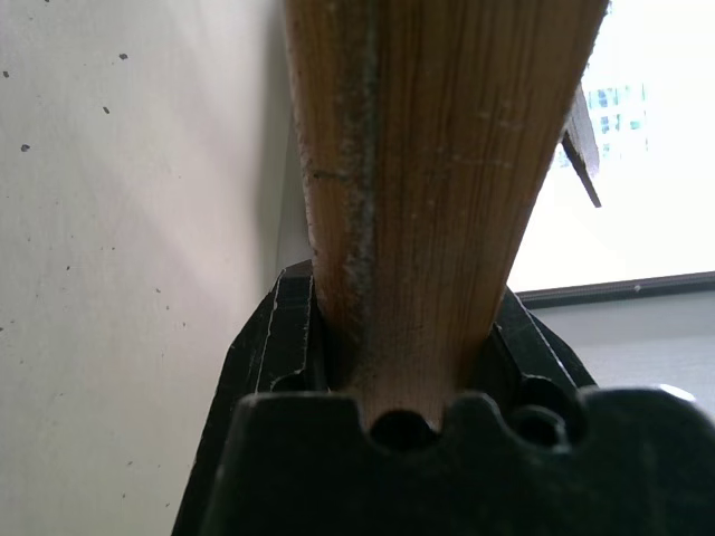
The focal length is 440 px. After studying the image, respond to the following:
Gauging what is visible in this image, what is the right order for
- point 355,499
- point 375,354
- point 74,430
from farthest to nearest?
point 74,430
point 375,354
point 355,499

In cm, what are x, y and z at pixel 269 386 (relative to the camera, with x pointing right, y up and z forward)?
(-1.1, -1.7, 6.1)

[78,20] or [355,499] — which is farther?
[78,20]

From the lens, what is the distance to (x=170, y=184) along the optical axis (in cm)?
25.1

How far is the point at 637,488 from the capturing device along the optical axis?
0.05 m

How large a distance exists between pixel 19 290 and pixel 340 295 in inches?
5.27

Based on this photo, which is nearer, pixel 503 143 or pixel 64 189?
pixel 503 143

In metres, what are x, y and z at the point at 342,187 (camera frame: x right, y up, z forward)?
(-0.001, 0.012, 0.065)

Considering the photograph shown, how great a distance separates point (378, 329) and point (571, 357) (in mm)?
30

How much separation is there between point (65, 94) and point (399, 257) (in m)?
0.18

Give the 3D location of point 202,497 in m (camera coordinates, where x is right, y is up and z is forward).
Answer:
(-0.021, -0.033, 0.062)

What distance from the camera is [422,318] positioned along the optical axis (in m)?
0.07

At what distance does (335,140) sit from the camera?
6.2cm

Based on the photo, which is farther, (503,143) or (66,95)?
(66,95)

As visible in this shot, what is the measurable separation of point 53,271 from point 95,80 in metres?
0.09

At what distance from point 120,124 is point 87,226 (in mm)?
60

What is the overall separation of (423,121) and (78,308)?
0.16 m

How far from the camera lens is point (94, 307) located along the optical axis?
0.582 ft

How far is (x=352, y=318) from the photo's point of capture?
0.218 ft

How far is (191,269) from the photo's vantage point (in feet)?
0.85

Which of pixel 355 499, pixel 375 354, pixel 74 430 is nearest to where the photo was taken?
pixel 355 499

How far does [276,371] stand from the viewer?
0.06 meters

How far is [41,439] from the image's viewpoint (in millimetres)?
145
